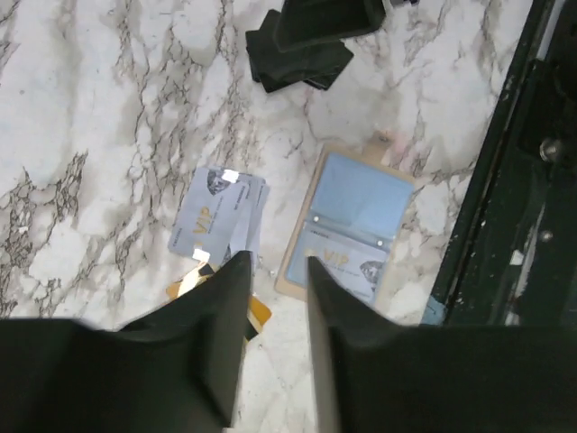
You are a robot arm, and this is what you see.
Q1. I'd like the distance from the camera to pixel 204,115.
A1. 35.2 centimeters.

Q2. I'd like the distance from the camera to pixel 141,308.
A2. 33.6 centimeters.

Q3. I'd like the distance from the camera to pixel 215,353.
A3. 7.9 centimeters.

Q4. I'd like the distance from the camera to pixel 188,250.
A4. 33.9 centimeters.

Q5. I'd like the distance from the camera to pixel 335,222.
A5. 35.7 centimeters.

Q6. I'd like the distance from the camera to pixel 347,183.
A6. 35.6 centimeters.

